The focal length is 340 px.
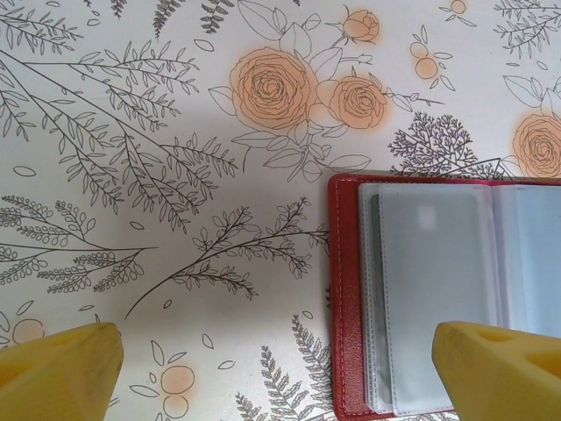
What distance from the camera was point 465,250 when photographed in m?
0.154

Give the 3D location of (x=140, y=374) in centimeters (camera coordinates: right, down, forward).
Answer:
(-5.6, 6.4, 13.2)

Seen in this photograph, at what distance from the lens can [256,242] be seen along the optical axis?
5.75 inches

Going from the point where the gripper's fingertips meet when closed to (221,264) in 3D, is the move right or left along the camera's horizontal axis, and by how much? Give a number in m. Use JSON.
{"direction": "left", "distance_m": 0.028}

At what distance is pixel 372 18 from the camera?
6.67 inches

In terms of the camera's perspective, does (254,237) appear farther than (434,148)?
No

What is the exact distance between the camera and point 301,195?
152 millimetres

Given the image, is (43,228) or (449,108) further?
(449,108)

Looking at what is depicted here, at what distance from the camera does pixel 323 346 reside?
146 millimetres

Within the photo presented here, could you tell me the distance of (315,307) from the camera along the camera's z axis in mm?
148

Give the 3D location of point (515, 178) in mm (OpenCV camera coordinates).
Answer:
(120, -17, 175)

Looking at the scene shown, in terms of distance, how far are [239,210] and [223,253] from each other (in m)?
0.019

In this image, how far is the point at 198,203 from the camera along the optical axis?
0.143 metres

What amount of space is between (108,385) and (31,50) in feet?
0.443

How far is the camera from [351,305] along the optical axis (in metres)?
0.145

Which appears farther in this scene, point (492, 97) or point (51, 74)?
point (492, 97)

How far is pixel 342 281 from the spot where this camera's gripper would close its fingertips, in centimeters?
5.8

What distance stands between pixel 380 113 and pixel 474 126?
0.052 metres

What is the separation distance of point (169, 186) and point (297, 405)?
0.347 ft

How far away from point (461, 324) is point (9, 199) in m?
0.162

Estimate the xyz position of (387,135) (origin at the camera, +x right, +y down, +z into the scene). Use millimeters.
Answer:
(50, -36, 163)

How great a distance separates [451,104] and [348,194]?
7.7 centimetres

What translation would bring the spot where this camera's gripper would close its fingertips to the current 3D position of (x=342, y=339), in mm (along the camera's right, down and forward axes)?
(23, 20, 50)

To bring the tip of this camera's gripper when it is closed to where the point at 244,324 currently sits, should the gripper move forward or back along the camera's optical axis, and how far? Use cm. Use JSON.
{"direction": "forward", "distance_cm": 4.8}

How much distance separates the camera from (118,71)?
143 millimetres
